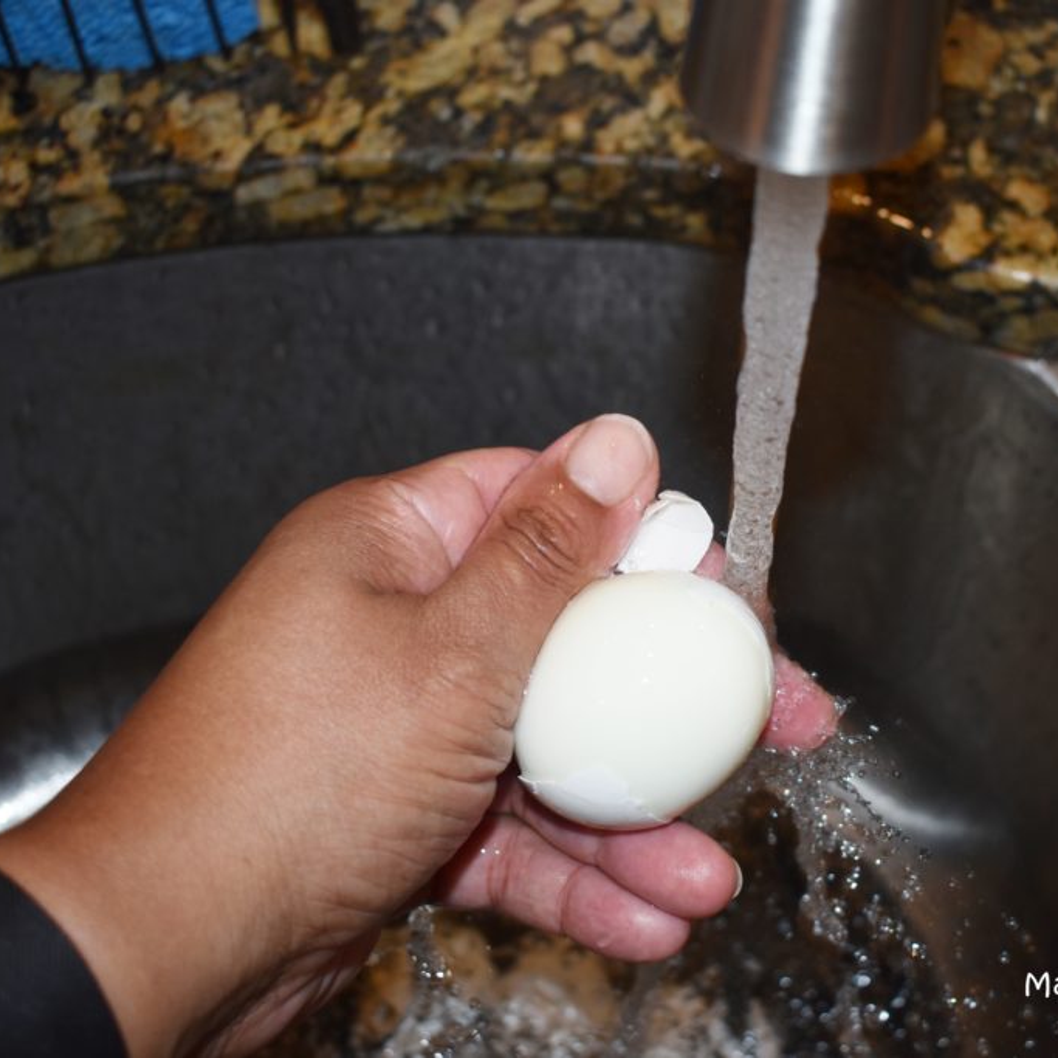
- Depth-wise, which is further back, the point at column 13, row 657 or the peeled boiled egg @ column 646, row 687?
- The point at column 13, row 657.
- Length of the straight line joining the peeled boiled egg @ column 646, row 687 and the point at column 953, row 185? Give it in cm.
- Approx. 13 cm.
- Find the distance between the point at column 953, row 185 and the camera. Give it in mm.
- Approx. 425 mm.
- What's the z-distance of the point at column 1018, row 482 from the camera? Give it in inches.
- Approx. 17 in.
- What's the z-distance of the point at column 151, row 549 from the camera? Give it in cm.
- Approx. 48 cm.
